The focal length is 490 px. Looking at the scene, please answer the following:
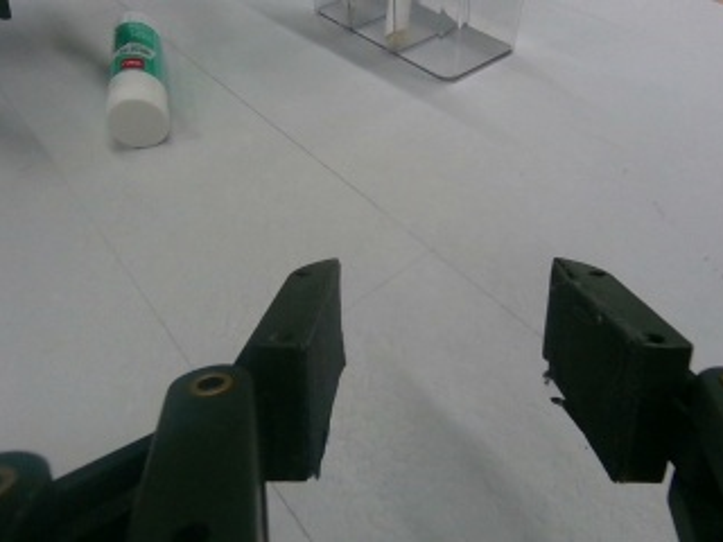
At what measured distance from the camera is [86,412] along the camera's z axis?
0.16 meters

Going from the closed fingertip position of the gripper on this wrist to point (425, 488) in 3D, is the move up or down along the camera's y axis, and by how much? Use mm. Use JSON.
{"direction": "down", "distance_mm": 53}

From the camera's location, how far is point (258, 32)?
12.31 inches

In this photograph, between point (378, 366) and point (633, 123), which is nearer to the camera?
point (378, 366)

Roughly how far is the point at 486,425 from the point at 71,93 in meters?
0.28

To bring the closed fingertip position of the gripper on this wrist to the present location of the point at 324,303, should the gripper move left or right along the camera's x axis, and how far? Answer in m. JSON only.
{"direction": "left", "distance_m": 0.024}

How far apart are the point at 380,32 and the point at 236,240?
0.574ft

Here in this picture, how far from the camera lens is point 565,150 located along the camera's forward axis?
0.722ft

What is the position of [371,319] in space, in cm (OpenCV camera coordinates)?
(0.4, 1.7, 16.9)

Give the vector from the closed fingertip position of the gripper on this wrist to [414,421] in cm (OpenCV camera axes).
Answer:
(-0.2, 3.8, 3.4)

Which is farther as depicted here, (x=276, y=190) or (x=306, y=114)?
(x=306, y=114)

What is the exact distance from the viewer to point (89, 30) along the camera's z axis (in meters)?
0.33

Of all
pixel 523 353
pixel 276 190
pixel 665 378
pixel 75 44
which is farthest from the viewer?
pixel 75 44

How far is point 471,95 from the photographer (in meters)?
0.25

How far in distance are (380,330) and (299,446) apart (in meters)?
0.09

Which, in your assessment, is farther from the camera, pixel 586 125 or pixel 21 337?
pixel 586 125

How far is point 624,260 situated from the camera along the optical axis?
0.582ft

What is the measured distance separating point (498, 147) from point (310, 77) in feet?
0.38

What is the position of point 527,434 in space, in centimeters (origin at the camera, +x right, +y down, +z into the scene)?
(4.9, 4.8, 14.0)

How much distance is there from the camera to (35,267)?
0.644ft

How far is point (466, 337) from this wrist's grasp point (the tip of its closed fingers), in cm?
5.6

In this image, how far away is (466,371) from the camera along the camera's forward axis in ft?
0.51

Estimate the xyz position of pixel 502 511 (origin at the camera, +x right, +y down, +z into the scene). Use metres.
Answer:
(0.038, 0.064, 0.127)

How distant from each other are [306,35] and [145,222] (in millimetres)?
170

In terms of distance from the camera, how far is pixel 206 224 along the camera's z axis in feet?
0.67

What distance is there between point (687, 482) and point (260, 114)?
0.24 metres

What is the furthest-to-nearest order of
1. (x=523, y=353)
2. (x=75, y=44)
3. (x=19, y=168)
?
(x=75, y=44) → (x=19, y=168) → (x=523, y=353)
